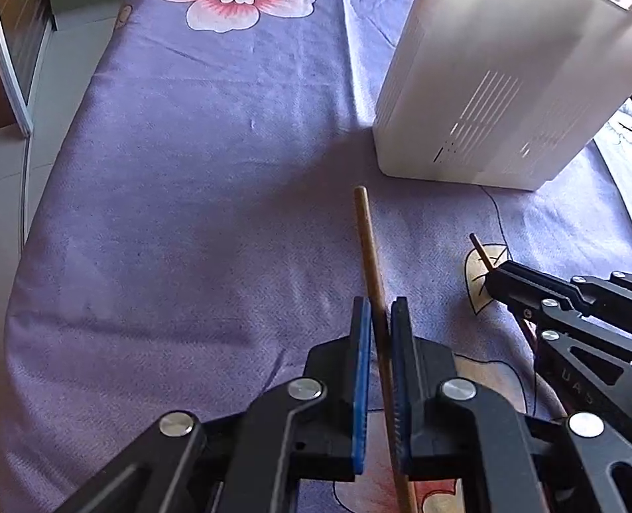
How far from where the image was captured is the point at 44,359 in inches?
6.46

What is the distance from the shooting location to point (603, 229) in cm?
26.5

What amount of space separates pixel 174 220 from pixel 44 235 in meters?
0.079

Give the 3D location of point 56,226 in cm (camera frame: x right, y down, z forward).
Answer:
(-14.7, -1.2, 19.6)

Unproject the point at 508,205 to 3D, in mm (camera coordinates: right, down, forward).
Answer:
(131, -33, 255)

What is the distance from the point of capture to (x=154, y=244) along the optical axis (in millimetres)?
204

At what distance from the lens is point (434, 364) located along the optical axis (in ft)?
0.294

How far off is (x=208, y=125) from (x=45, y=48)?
1576mm

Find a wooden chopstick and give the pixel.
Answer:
[372, 254]

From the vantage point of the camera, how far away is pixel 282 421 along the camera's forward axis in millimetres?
73

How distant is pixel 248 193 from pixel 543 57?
0.174 m

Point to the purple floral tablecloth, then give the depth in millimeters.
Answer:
(196, 188), 223 millimeters

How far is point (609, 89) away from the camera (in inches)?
6.70

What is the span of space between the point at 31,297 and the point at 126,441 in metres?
0.088

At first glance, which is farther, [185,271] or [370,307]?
[185,271]

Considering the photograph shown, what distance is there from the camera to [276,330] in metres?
0.194

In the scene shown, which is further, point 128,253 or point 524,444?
point 128,253

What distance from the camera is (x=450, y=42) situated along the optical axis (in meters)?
0.157

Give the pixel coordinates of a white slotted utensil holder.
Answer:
[514, 69]

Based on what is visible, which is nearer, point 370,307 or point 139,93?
point 370,307
